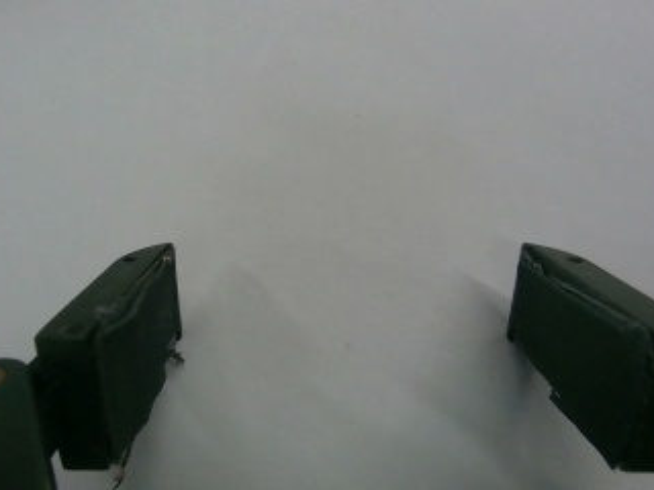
Input: What's the depth of the mat seen at (305, 133) in this frame?
Output: roughly 13.6 cm
Input: Of the spot at pixel (219, 35) and the spot at pixel (258, 192), which one is farther from the camera?
Output: the spot at pixel (219, 35)
Input: Tell me the distance from the camera to the spot at pixel (612, 454).
Output: roughly 6.7 cm
Input: Tell which is farther away: the spot at pixel (581, 305) or the spot at pixel (460, 74).
Output: the spot at pixel (460, 74)
Input: Guess how far the spot at pixel (289, 254) is from the lens.
Output: roughly 11.6 cm
Input: The spot at pixel (23, 376) is how far from the camera?
Output: roughly 5.5 cm
